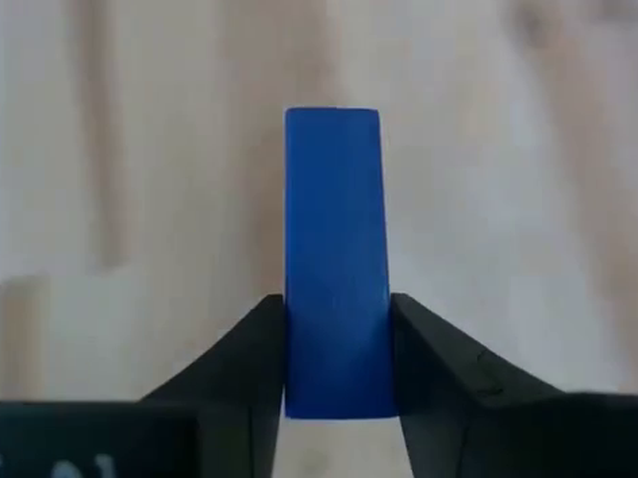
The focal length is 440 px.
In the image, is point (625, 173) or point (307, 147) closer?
point (307, 147)

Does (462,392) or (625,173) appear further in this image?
(625,173)

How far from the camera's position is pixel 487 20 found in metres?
0.203

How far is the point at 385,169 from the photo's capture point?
17.4cm

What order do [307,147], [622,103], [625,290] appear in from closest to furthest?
1. [307,147]
2. [625,290]
3. [622,103]

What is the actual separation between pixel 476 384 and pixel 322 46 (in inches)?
6.26

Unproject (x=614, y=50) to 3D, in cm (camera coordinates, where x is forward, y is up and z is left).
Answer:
(21.0, 8.7, -13.5)

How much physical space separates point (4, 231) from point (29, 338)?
0.039 meters

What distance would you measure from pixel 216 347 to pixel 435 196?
0.123 meters

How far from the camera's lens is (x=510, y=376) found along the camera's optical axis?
68 mm

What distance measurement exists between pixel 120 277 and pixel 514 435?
0.427 feet

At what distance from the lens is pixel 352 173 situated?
0.113 metres

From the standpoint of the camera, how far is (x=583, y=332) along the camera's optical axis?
169 millimetres

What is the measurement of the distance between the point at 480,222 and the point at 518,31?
0.097m

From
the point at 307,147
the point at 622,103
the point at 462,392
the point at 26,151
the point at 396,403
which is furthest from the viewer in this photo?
the point at 622,103

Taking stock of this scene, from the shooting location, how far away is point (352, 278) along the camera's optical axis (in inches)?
4.07

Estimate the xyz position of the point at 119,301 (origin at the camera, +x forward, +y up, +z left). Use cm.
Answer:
(14.3, -2.1, 6.8)

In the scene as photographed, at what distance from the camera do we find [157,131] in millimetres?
162

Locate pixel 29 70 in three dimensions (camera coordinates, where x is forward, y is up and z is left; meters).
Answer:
(0.160, 0.065, 0.112)

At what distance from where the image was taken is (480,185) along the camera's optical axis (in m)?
0.179

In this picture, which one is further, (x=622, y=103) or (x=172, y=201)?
(x=622, y=103)

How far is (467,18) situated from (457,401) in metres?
0.188

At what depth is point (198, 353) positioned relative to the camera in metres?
0.143
